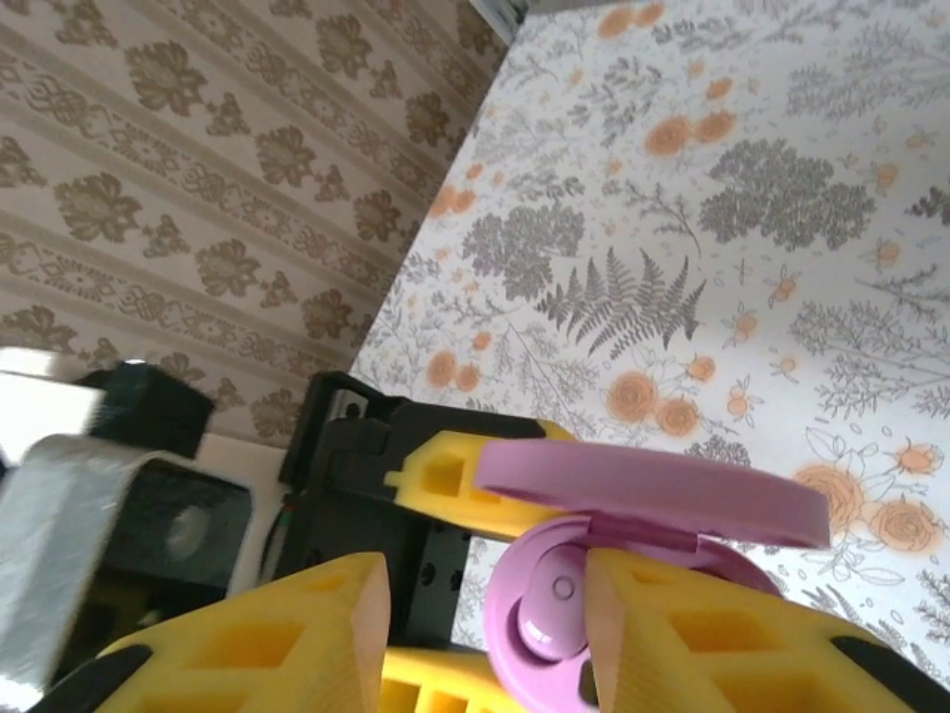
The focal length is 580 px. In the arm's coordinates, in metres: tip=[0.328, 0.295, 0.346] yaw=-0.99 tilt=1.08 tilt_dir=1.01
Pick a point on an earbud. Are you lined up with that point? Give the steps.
Earbud: pixel (552, 632)
Going straight down, the gripper lands at: (562, 588)
Error right in the picture ≈ -0.004 m
Error up in the picture ≈ -0.007 m
Picture right, in the arm's axes = (cos(yaw), sin(yaw)) = (cos(-0.99), sin(-0.99)) = (0.549, -0.836)
Picture up, in the arm's axes = (-sin(yaw), cos(yaw)) = (0.836, 0.549)
Move = error right × picture right + error up × picture up = -0.004 × (0.549, -0.836) + (-0.007) × (0.836, 0.549) = (-0.008, 0.000) m
Goal = tip + move = (0.328, 0.295) + (-0.008, 0.000) = (0.320, 0.295) m
Length of the move = √((-0.008)² + 0.000²) = 0.008 m
Lined up (within 0.02 m)? 0.008 < 0.02, so yes
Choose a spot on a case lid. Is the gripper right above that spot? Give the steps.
Case lid: pixel (674, 490)
Going straight down, the gripper lands at: (562, 588)
Error right in the picture ≈ 0.032 m
Error up in the picture ≈ 0.009 m
Picture right, in the arm's axes = (cos(yaw), sin(yaw)) = (cos(-0.99), sin(-0.99)) = (0.549, -0.836)
Picture up, in the arm's axes = (-sin(yaw), cos(yaw)) = (0.836, 0.549)
Move = error right × picture right + error up × picture up = 0.032 × (0.549, -0.836) + 0.009 × (0.836, 0.549) = (0.025, -0.022) m
Goal = tip + move = (0.328, 0.295) + (0.025, -0.022) = (0.353, 0.273) m
Length of the move = √(0.025² + (-0.022)²) = 0.033 m
Lined up (within 0.02 m)? 0.033 ≥ 0.02, so no
